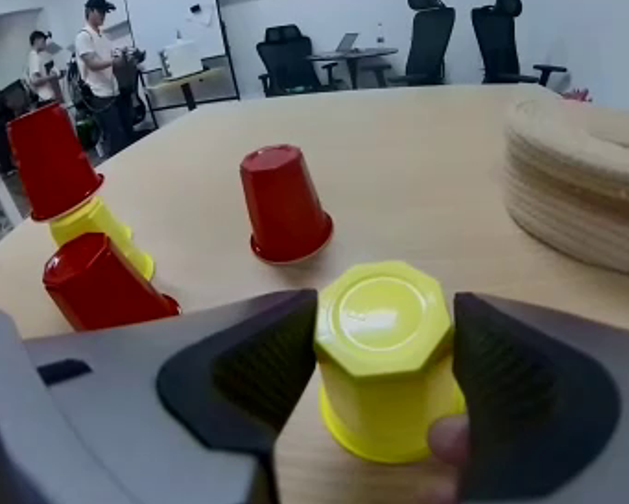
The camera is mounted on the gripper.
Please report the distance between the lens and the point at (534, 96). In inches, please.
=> 16.6 inches or so.
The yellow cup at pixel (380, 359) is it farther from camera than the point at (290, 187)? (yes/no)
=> no
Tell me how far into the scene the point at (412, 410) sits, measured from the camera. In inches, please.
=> Close to 3.8 inches.
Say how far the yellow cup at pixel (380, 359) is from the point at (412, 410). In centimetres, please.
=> Just about 2.8 centimetres.
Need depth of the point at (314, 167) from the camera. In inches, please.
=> The camera is 13.6 inches from the point at (314, 167).
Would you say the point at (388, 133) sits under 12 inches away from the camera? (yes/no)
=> no
